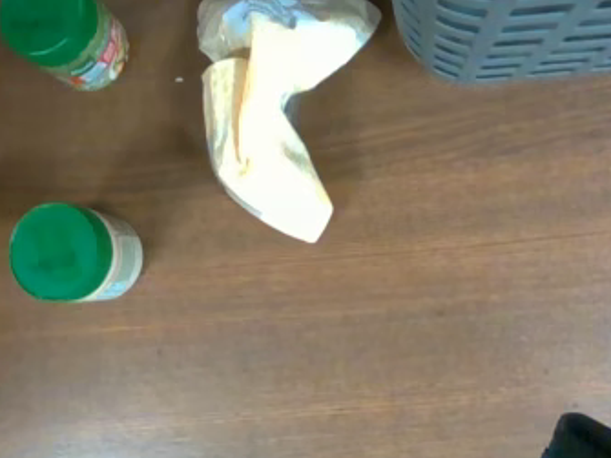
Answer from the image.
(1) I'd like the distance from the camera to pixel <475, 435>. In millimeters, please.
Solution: 412 mm
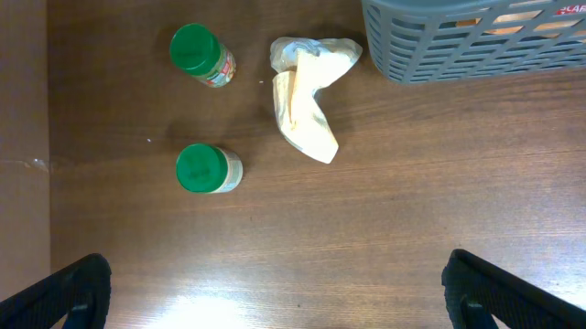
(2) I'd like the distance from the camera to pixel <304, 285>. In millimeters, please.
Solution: 431 mm
